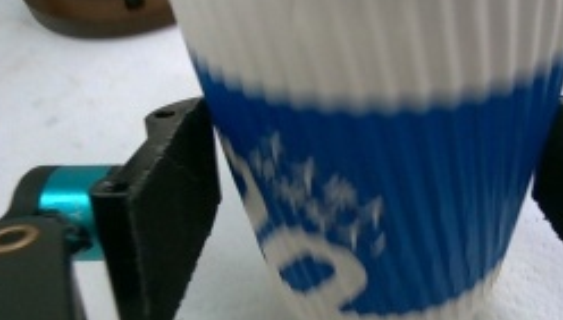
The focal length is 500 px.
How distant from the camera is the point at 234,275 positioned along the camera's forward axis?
139mm

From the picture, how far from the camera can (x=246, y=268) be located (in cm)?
14.0

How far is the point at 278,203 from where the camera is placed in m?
0.078

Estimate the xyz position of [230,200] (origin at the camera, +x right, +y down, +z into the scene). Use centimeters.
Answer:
(-1.5, 1.3, 15.6)

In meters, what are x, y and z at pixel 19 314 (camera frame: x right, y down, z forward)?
(-0.028, 0.017, 0.057)

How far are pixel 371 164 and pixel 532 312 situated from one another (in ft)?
0.270

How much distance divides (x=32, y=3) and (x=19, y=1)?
0.101 ft

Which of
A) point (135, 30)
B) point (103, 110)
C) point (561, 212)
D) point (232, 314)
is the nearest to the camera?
point (561, 212)

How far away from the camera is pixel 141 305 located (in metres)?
0.077

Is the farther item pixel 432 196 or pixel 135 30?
pixel 135 30

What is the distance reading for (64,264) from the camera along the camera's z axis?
0.213 feet

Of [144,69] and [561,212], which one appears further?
[144,69]

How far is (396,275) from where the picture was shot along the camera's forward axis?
3.12 inches

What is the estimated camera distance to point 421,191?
6.8 centimetres

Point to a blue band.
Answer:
[380,119]

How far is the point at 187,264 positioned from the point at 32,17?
202mm

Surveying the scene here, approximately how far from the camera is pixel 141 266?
0.247 feet

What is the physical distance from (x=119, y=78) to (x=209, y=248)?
0.093m
